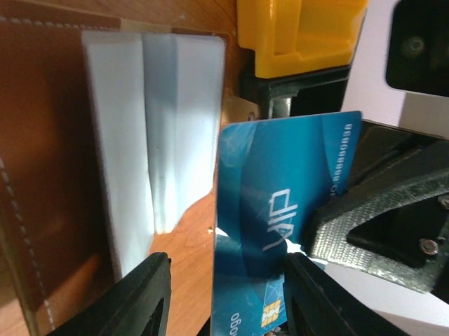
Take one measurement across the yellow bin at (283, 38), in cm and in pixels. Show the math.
Physical span ≈ 8.7 cm
Edge pixels: (238, 39), (357, 39)
Apparent span = 357 - 238 = 119 px
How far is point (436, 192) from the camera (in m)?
0.10
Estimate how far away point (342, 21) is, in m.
0.22
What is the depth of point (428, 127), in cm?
14.5
